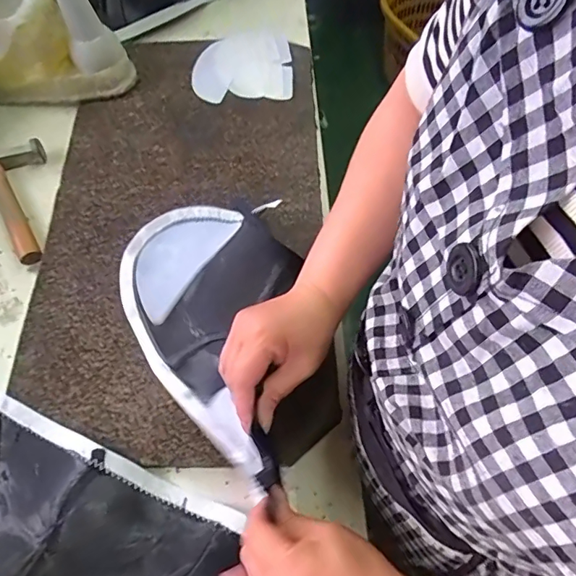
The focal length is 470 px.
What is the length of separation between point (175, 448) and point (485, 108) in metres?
0.393

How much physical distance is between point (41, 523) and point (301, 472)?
9.41 inches

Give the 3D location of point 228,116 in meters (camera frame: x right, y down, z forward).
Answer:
(-0.085, -0.244, 0.672)

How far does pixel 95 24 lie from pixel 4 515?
0.598 metres

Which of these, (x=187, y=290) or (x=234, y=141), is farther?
(x=234, y=141)

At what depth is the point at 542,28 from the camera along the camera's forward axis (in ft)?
0.641

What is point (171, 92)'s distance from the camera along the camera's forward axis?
70.5 centimetres

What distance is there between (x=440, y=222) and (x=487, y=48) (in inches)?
3.19

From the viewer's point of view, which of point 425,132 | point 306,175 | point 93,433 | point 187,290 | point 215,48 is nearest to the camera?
point 425,132

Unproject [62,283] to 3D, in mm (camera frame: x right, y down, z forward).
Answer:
(-262, -5, 548)

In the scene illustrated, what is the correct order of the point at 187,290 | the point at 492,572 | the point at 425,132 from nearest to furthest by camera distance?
the point at 425,132
the point at 492,572
the point at 187,290

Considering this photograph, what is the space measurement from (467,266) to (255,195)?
0.430 meters

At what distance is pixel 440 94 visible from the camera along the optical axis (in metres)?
0.249

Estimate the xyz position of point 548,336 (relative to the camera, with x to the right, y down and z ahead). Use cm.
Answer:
(10.4, 2.0, 18.9)

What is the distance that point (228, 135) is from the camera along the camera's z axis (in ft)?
2.150

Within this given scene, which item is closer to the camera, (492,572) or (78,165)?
(492,572)

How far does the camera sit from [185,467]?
45.6 cm

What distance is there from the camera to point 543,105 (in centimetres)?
19.7

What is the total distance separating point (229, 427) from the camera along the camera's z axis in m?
0.457

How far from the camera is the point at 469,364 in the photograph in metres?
0.224

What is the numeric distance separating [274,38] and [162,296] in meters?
0.489

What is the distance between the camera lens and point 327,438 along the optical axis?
476 mm
